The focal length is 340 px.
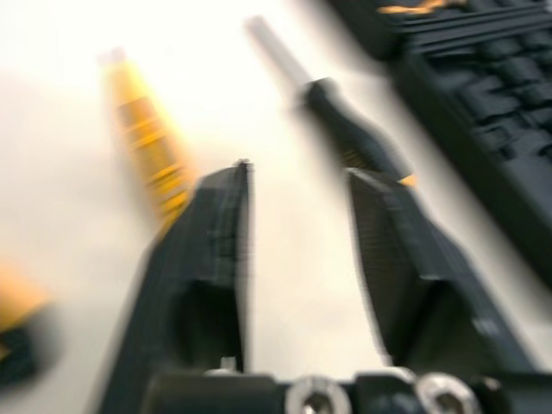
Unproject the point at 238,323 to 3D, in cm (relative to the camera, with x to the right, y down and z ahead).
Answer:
(-0.7, 2.2, 6.4)

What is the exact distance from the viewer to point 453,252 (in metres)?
0.063

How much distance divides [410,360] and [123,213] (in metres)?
0.126

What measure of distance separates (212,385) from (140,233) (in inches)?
3.89

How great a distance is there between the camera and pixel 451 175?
0.209 metres

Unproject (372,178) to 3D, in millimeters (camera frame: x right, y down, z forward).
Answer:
(24, -7, 83)

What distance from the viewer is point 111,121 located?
0.170 metres

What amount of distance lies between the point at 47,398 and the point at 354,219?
11.2cm

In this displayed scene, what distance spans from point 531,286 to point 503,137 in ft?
0.315

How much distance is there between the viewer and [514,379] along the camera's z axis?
0.186 ft

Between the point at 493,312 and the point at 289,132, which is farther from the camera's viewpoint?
the point at 289,132

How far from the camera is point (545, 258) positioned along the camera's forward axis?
0.179 metres

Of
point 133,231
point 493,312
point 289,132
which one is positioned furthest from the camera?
point 289,132

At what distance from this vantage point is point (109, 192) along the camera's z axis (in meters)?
0.151

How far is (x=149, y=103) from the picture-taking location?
0.179m

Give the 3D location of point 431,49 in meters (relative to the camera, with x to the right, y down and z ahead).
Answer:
(0.110, -0.109, 0.234)

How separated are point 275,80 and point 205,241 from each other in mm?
183

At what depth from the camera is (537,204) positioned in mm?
184

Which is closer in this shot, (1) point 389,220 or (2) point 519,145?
(1) point 389,220

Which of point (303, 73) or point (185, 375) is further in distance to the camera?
point (303, 73)

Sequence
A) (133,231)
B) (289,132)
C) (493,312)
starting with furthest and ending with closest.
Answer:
(289,132) → (133,231) → (493,312)

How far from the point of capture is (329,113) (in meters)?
0.202

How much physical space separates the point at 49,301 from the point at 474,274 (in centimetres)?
13.6
